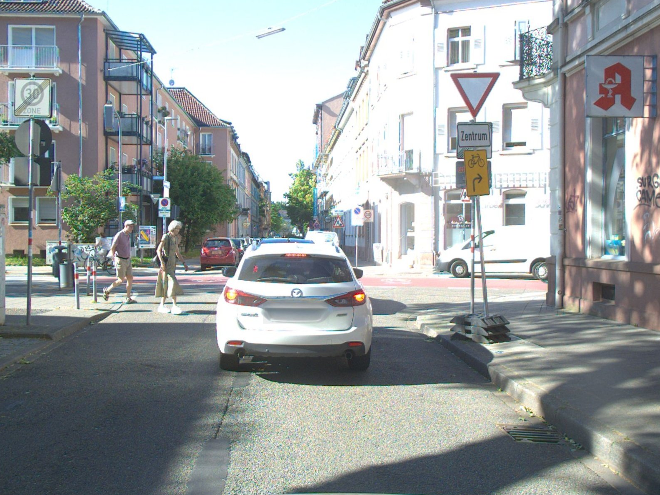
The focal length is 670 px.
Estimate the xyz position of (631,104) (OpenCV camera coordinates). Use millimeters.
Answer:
(4247, -1924, 9609)

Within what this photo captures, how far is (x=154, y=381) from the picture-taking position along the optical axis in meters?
7.37

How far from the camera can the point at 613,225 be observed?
11.6 metres

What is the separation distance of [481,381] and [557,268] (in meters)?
5.93

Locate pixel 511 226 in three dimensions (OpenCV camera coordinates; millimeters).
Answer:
(6741, -743, 25301)

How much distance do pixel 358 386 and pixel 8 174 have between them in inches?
1268

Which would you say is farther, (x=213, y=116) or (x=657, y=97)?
(x=213, y=116)

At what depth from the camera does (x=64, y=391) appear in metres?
6.86

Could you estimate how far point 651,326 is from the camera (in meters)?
9.65

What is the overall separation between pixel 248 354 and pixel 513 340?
410cm

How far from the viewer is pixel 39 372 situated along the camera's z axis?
7971 millimetres

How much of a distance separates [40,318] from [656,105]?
34.0 feet

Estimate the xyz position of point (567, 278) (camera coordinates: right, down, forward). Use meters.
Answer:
(4.37, 0.55, 12.54)

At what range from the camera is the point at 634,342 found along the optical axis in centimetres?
858

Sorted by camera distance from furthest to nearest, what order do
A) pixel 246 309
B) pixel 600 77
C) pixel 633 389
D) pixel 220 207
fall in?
pixel 220 207, pixel 600 77, pixel 246 309, pixel 633 389

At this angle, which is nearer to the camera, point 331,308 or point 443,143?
point 331,308

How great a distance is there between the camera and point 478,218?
3070 centimetres

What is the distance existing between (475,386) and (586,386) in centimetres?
121

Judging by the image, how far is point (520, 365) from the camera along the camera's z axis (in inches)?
306

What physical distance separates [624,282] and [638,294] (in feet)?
1.43

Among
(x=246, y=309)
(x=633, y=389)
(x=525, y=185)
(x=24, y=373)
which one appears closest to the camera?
(x=633, y=389)

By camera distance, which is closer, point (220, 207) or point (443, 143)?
point (443, 143)

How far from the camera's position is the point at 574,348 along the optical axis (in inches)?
331
